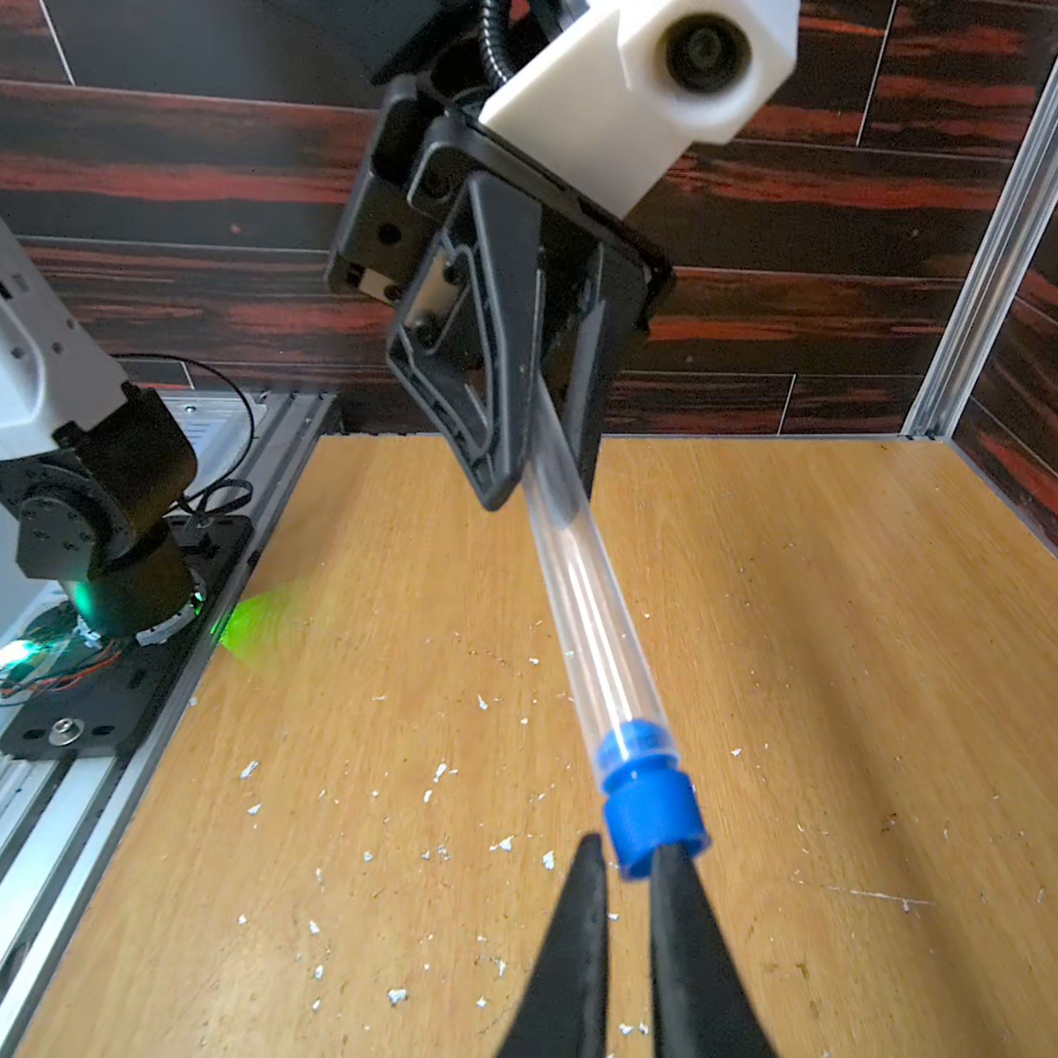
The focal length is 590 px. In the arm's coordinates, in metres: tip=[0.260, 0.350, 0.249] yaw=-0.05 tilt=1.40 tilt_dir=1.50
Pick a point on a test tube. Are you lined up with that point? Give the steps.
Test tube: at (653, 817)
Going straight down, the gripper lands at: (618, 861)
Gap right in the image ≈ 0.004 m
Gap up in the image ≈ 0.001 m
Image right, in the arm's axes = (cos(yaw), sin(yaw)) = (cos(-0.05), sin(-0.05)) = (0.999, -0.050)
Image up, in the arm's axes = (-sin(yaw), cos(yaw)) = (0.050, 0.999)
Move = gap right * image right + gap up * image up = 0.004 * (0.999, -0.050) + 0.001 * (0.050, 0.999) = (0.004, 0.001) m
Goal = tip + move = (0.260, 0.350) + (0.004, 0.001) = (0.264, 0.351) m
Distance to move = sqrt(0.004^2 + 0.001^2) = 0.004 m
Lined up (within 0.02 m)? 0.004 < 0.02, so yes
